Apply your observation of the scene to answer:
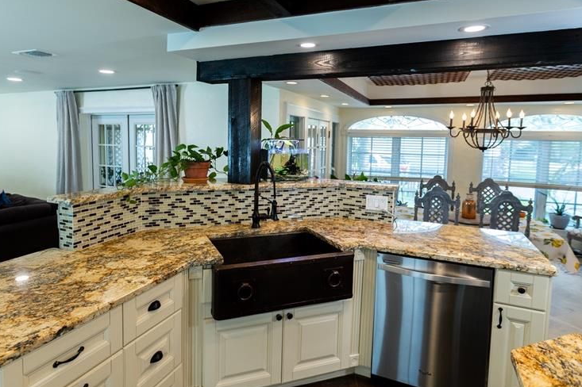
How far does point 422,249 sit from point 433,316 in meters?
0.37

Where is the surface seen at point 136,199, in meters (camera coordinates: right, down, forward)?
(-0.99, 0.03, 2.22)

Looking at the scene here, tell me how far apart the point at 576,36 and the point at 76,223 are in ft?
9.05

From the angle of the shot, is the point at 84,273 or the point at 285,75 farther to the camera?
the point at 285,75

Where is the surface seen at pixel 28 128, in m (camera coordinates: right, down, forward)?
(-4.14, -1.02, 5.28)

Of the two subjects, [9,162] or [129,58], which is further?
[9,162]

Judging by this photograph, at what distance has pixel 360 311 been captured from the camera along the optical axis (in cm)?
227

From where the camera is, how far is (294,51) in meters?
2.32

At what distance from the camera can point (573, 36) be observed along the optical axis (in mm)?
1849

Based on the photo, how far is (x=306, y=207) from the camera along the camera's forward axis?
2753 millimetres

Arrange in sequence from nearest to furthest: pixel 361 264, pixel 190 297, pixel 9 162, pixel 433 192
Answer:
pixel 190 297 → pixel 361 264 → pixel 433 192 → pixel 9 162

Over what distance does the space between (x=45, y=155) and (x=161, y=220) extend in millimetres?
4158

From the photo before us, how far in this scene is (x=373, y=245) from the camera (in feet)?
7.08

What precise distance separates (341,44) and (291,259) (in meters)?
1.33

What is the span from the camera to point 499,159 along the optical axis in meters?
5.94

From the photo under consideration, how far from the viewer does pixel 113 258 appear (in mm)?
1757

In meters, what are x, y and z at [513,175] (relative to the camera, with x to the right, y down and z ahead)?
(3.54, -0.31, 5.92)

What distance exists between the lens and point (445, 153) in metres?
6.21

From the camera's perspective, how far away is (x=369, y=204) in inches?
106

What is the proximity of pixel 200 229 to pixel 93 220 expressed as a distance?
0.67m

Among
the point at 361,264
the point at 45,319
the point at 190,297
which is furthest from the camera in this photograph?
the point at 361,264

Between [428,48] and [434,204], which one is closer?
[428,48]

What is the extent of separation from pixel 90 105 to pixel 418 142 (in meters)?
5.37
